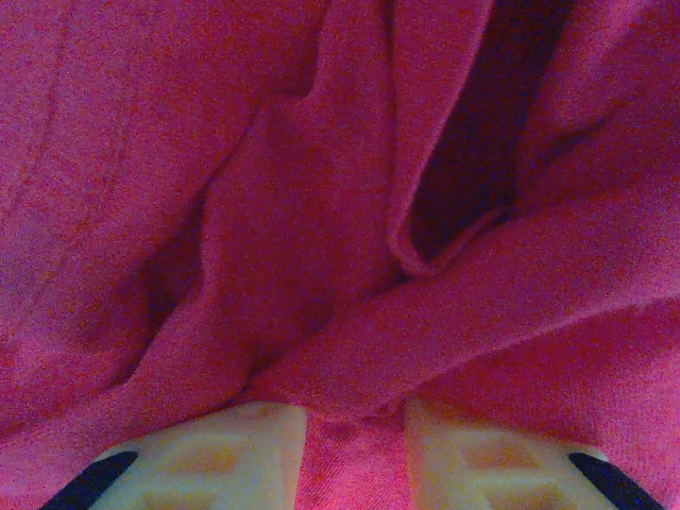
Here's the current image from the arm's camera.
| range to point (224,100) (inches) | 3 |
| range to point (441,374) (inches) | 3 |
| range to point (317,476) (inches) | 3 |
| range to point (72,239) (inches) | 3 |
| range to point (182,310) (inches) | 3 |
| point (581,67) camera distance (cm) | 6 |
